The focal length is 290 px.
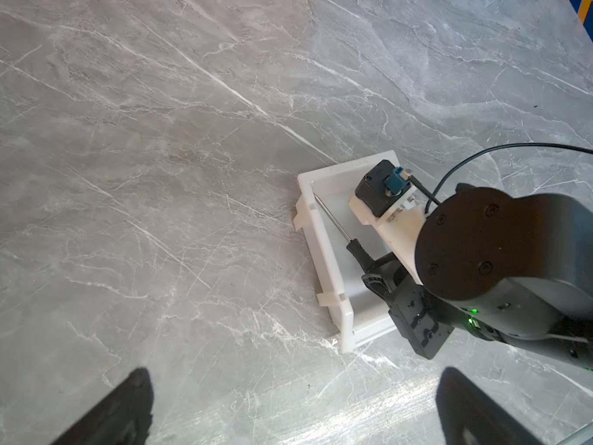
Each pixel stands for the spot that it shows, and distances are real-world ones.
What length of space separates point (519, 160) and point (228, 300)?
0.486 m

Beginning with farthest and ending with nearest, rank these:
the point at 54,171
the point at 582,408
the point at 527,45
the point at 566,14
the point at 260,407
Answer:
the point at 566,14
the point at 527,45
the point at 582,408
the point at 54,171
the point at 260,407

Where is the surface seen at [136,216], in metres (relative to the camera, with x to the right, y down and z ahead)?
(-0.183, -0.006, 0.341)

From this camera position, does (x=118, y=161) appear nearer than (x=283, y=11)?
Yes

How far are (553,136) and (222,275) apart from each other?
1.894 feet

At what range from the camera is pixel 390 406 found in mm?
339

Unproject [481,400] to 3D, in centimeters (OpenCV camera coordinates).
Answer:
(5.0, 4.5, 7.8)

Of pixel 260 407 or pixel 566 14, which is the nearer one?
pixel 260 407

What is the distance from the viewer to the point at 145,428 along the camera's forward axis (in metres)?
0.091

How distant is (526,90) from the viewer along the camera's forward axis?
1.659 ft

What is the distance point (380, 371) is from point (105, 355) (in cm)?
29.9

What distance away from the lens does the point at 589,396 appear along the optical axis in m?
0.387

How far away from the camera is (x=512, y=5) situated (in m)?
0.557

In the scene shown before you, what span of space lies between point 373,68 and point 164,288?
0.417m

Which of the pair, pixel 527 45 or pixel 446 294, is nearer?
pixel 446 294

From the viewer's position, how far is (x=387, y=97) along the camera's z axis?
1.467 feet

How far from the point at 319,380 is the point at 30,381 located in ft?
0.935

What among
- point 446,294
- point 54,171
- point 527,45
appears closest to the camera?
point 446,294

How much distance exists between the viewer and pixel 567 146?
0.467 metres

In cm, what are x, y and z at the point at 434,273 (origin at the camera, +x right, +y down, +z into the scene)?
(7.6, 2.6, 16.1)

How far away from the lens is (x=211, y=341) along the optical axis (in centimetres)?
32.3

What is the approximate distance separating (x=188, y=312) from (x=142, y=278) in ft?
0.201

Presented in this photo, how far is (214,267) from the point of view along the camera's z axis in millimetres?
342
